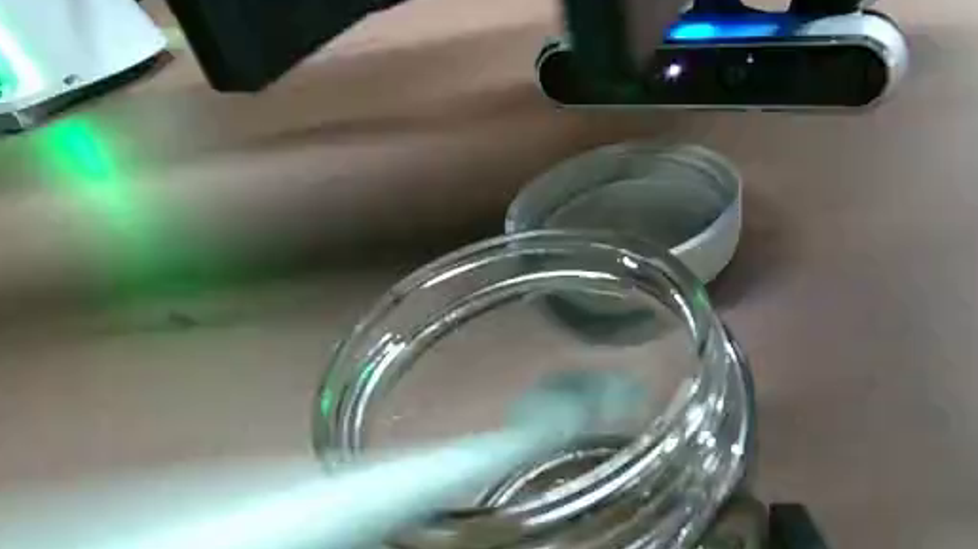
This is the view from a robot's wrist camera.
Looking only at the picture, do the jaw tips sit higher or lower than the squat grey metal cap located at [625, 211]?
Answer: lower
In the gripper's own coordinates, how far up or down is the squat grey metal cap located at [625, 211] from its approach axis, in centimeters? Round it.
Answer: up 6 cm
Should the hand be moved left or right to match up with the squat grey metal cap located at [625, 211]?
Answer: right
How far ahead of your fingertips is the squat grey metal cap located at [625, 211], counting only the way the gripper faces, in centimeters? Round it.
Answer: ~13 cm
